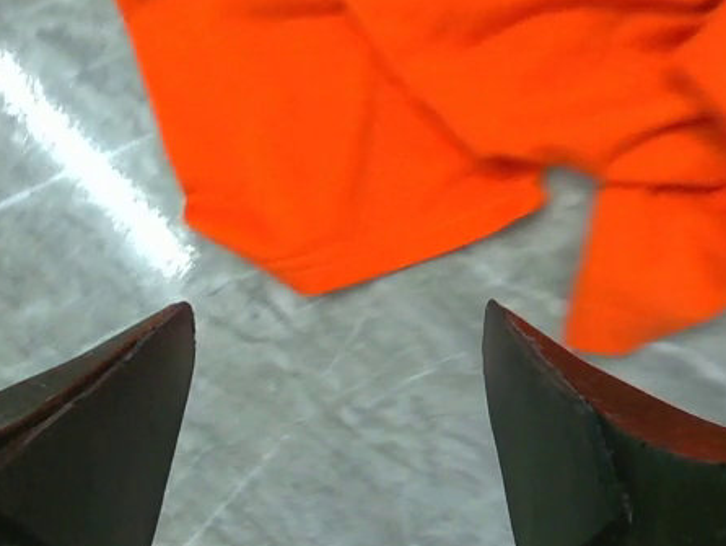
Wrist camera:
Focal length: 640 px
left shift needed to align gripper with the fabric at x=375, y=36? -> No.
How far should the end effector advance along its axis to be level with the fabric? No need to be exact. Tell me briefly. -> 154 millimetres more.
